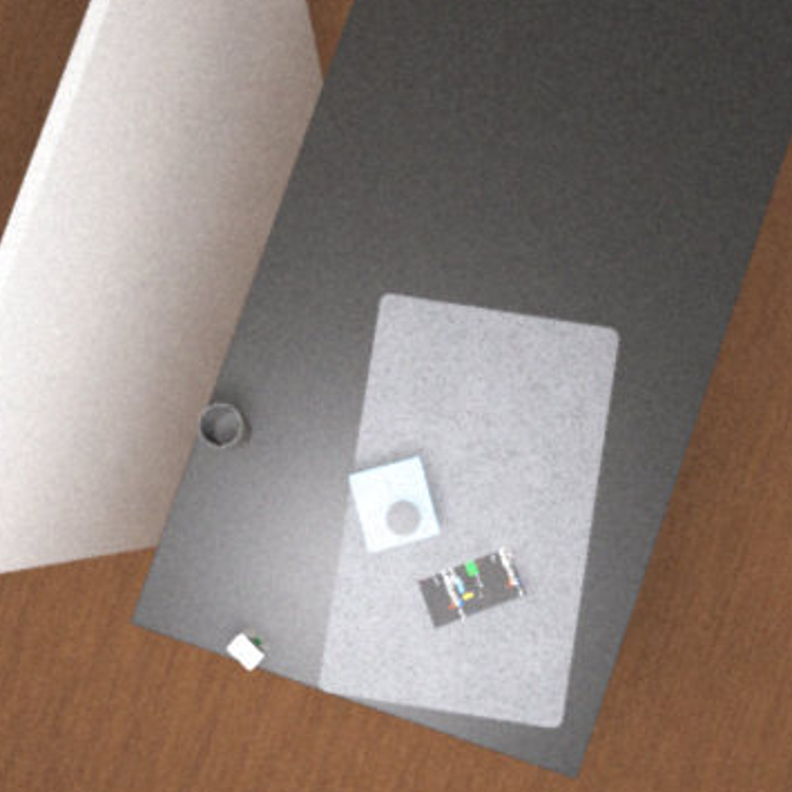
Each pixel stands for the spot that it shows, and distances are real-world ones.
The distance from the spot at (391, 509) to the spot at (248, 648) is 0.255 m.
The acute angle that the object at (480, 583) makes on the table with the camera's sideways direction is 20°.
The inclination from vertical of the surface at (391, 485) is 90°.
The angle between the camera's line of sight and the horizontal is 83°.
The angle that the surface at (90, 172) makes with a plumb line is 0°.
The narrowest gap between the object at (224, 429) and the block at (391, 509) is 0.147 m.
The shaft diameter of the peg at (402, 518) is 0.048 m.
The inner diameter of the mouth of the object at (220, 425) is 0.053 m.
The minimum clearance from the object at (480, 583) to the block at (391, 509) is 0.053 m.
